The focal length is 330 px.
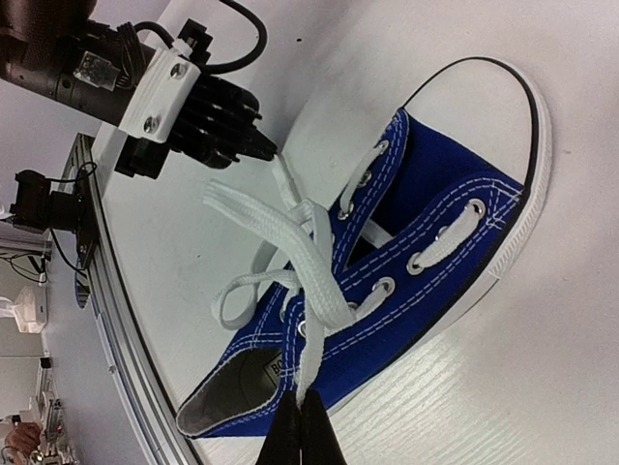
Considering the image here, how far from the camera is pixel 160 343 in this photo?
31.8cm

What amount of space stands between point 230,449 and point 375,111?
286 mm

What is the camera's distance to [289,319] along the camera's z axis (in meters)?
0.135

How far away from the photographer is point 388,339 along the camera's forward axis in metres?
0.135

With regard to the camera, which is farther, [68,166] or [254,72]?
[68,166]

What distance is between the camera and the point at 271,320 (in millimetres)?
146

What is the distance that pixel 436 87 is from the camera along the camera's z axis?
0.135m

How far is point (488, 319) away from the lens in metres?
0.146

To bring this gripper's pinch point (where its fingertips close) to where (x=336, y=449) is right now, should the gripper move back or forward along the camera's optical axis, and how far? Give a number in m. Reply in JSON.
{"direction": "back", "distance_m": 0.031}

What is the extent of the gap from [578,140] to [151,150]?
0.235m

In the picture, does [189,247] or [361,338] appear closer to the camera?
[361,338]

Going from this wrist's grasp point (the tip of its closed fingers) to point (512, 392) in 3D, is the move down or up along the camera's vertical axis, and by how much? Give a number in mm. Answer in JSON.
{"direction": "down", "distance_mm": 29}

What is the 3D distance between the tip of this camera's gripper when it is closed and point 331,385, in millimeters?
50

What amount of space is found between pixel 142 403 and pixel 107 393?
0.132 meters

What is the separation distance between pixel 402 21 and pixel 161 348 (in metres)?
0.366

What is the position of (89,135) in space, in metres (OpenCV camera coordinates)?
(-0.437, -0.201, 0.568)

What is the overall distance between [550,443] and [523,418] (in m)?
0.022

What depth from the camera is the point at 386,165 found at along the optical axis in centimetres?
13.7

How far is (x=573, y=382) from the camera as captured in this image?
113 mm

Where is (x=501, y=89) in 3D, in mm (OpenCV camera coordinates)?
(86, -62, 118)

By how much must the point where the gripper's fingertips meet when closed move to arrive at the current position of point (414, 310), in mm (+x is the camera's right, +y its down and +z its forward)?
(45, -19, 39)

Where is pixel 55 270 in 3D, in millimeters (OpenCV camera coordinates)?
(-564, 85, 615)

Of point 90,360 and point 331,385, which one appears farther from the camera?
point 90,360

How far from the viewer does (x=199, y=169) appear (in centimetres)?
30.6

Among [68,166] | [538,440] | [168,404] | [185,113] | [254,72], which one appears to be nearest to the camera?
[538,440]

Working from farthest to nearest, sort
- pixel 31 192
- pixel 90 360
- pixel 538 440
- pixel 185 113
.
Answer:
1. pixel 90 360
2. pixel 31 192
3. pixel 185 113
4. pixel 538 440

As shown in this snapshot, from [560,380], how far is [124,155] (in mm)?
266
